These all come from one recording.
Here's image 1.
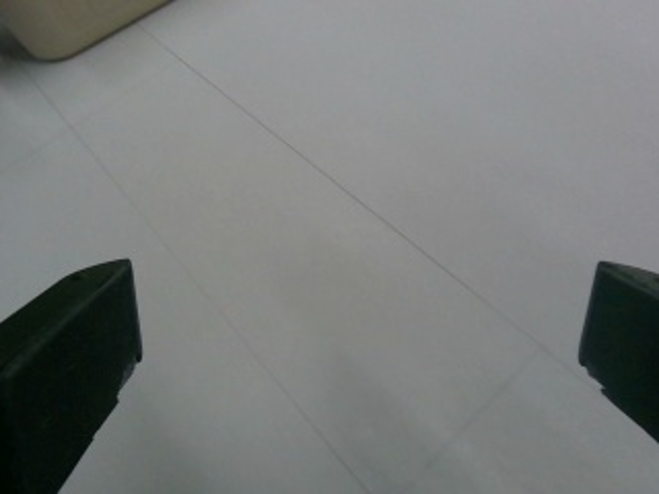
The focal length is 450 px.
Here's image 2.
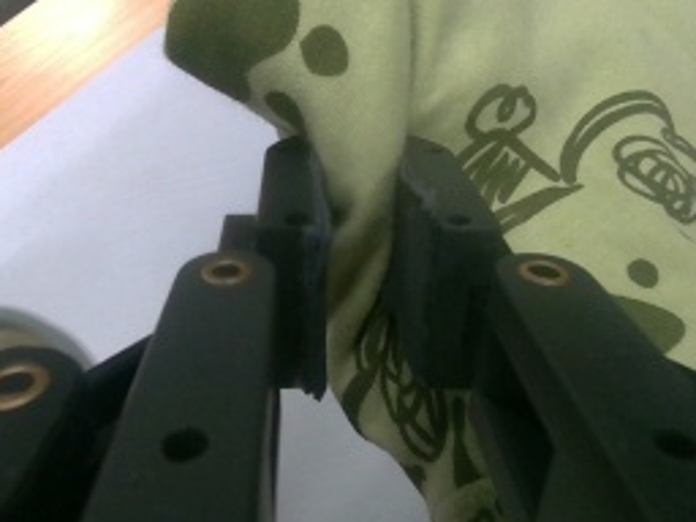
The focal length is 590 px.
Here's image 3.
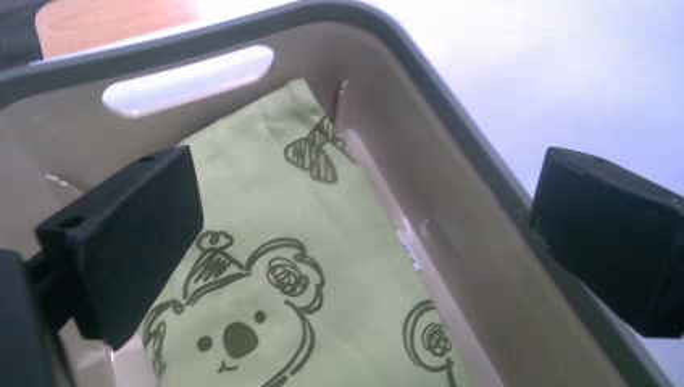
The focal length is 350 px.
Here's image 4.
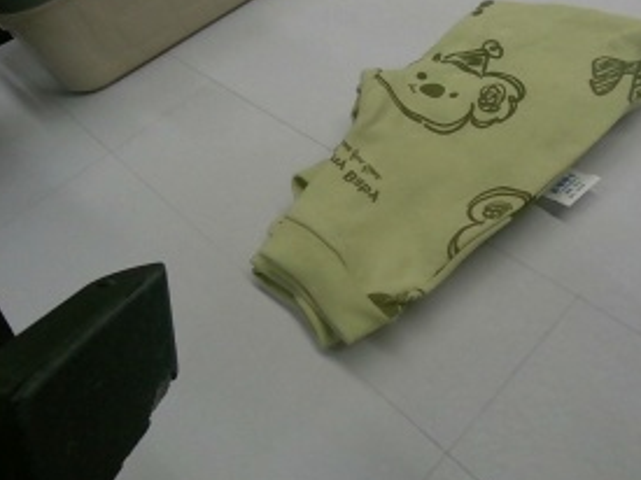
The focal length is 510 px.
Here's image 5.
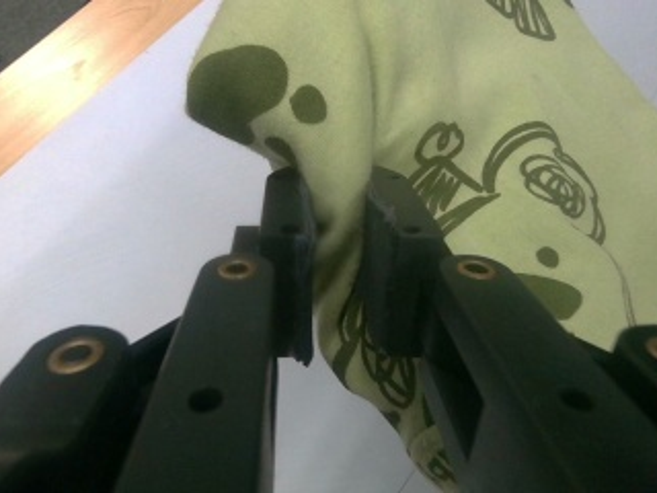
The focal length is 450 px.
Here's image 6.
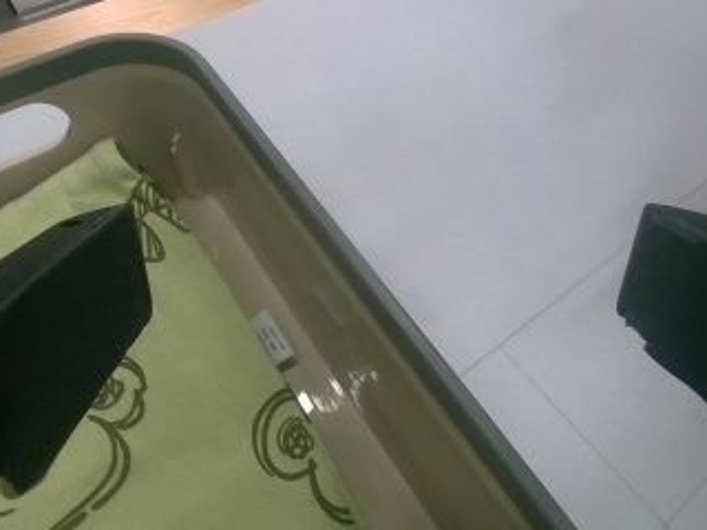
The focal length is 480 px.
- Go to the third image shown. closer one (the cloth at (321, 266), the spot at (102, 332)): the spot at (102, 332)
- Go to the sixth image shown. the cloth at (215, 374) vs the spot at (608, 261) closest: the cloth at (215, 374)
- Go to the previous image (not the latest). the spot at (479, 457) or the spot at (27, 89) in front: the spot at (479, 457)
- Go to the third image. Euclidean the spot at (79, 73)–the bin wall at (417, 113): 0.148 m
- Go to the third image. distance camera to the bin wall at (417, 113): 0.167 m
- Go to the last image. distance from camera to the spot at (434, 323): 0.227 m
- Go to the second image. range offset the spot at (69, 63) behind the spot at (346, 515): 0.110 m
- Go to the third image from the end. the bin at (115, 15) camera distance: 0.396 m
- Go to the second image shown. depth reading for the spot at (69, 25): 0.354 m
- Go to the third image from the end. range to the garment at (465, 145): 0.259 m
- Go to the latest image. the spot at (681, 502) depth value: 0.192 m
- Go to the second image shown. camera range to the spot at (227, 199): 0.285 m
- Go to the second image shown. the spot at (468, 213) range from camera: 0.089 m
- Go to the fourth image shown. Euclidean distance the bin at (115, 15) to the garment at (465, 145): 0.290 m
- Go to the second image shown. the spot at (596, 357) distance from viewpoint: 0.067 m
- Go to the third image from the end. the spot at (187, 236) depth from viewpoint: 0.304 m
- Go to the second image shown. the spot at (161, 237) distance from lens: 0.277 m
